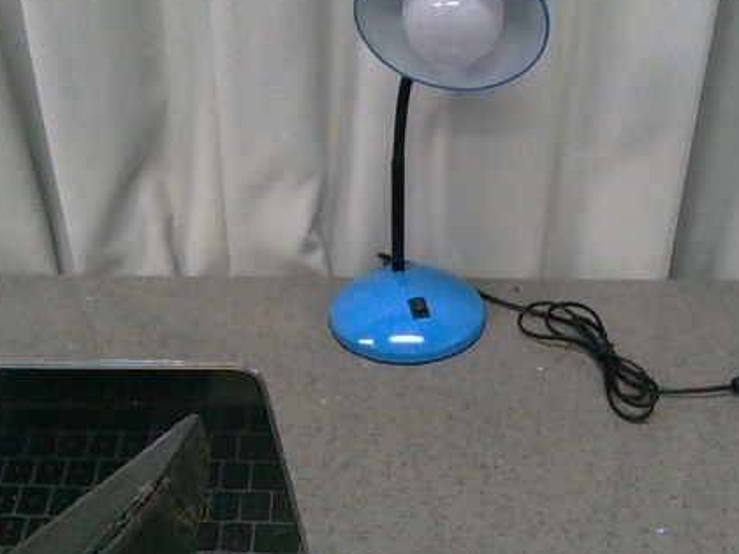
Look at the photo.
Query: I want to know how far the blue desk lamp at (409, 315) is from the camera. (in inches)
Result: Approx. 23.1 in.
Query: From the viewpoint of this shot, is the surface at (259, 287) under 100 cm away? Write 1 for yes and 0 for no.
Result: 1
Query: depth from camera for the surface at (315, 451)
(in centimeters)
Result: Approx. 49.2 cm.
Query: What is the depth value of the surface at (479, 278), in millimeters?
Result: Approx. 684 mm.
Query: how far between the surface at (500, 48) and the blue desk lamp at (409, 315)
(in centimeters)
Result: Approx. 24.2 cm.
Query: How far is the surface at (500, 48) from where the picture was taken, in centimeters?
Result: Approx. 42.2 cm.
